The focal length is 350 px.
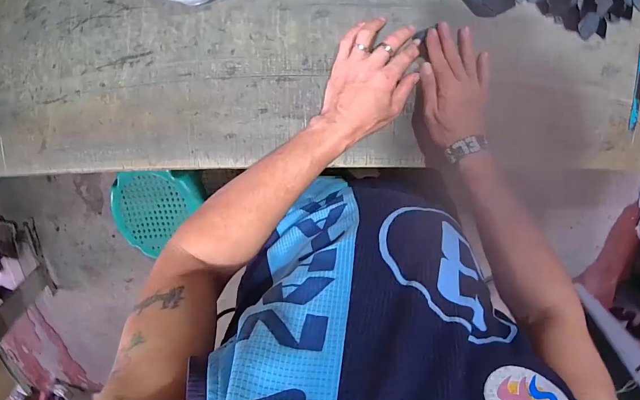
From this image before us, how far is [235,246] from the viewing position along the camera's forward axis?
34.7 centimetres

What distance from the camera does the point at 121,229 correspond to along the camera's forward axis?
0.838 meters

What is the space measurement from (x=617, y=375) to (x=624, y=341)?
1.155 feet

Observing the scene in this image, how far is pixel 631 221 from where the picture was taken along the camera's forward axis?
1401 millimetres

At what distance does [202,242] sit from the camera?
332 mm

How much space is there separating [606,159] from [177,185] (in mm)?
900

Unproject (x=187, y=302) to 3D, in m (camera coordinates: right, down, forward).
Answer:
(-0.117, 0.087, 0.278)

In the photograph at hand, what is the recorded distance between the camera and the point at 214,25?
0.400 m

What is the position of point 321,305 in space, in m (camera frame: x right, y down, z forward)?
(0.000, 0.072, 0.233)

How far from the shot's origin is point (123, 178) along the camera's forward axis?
770mm

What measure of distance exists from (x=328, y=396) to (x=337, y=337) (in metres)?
0.044

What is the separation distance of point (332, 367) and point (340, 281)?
0.074 metres

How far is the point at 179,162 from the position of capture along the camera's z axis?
468 mm

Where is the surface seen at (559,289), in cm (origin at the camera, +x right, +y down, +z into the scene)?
(24.1, 9.8, 28.9)

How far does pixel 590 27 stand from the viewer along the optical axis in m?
0.377

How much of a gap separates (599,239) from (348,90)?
1.835 meters

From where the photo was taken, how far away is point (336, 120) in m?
0.400

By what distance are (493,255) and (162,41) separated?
0.510 meters
